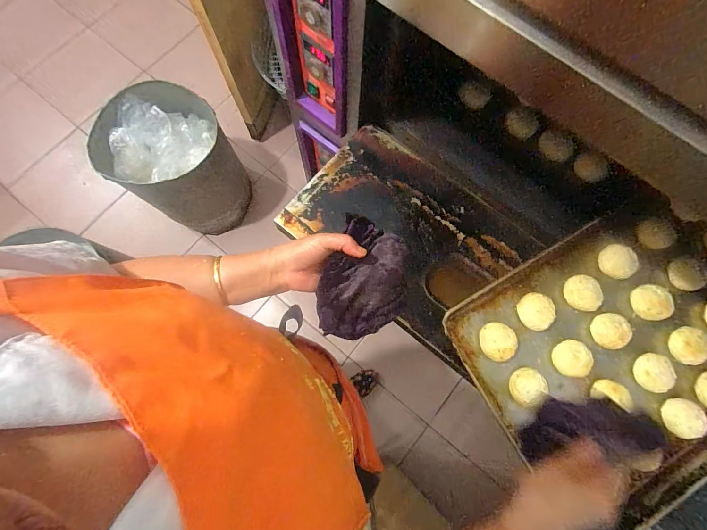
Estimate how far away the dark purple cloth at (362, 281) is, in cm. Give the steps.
Opposite edges: (357, 215), (357, 340)
Physical size ≈ 16.4 cm
Apparent size = 340 − 215 = 125 px
Focal length ≈ 340 px
Depth = focal length × physical size ÷ apparent size = 340 × 16.4 ÷ 125 = 44.6 cm
